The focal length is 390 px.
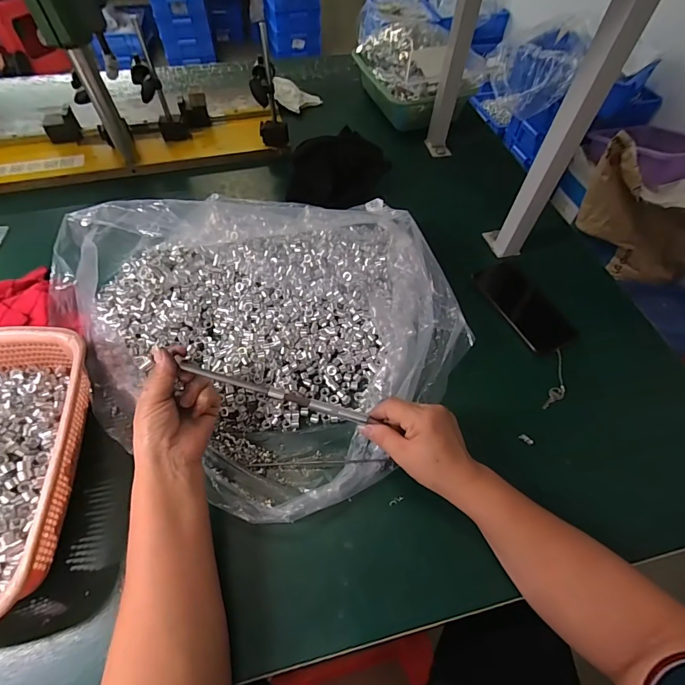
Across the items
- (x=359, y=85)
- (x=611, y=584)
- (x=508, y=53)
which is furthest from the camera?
(x=508, y=53)

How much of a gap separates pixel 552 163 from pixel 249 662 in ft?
2.082

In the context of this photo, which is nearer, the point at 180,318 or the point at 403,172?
the point at 180,318

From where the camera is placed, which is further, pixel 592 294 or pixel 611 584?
pixel 592 294

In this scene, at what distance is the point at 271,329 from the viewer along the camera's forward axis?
1.721 feet

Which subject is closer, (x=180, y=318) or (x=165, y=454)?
(x=165, y=454)

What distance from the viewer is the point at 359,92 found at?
898mm

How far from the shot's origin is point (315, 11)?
210.3cm

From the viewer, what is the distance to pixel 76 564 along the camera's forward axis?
15.62 inches

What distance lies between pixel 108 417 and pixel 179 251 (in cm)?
25.1

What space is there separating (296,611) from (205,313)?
1.232 ft

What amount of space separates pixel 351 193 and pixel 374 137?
20.3 cm

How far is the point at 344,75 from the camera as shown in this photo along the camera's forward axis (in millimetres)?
938

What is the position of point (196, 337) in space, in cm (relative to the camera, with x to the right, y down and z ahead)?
(-19.9, -0.6, 53.1)

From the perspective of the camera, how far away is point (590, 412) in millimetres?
542

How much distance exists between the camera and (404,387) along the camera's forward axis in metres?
0.471

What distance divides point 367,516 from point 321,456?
82 mm

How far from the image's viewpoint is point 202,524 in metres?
0.359

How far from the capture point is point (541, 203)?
0.539 m

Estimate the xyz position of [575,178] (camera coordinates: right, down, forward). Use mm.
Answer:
(833, -584, 1387)

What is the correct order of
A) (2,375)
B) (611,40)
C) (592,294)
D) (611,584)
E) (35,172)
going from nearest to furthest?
(611,584)
(611,40)
(2,375)
(592,294)
(35,172)

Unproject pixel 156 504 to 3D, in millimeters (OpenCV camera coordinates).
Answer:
(-165, 144, 346)

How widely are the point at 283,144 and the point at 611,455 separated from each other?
757mm
